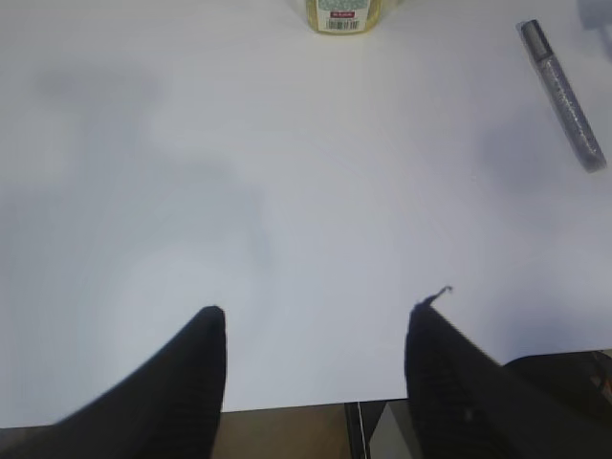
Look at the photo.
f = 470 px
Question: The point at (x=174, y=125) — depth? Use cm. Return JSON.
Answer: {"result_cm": 39.1}

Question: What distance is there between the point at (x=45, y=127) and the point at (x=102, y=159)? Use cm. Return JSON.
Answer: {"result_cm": 5.6}

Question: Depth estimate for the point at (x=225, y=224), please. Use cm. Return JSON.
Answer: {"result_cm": 38.1}

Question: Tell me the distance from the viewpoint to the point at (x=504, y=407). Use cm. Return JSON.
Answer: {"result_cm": 7.5}

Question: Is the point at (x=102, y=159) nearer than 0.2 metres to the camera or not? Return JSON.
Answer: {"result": false}

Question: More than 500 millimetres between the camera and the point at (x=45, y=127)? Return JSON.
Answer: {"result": false}

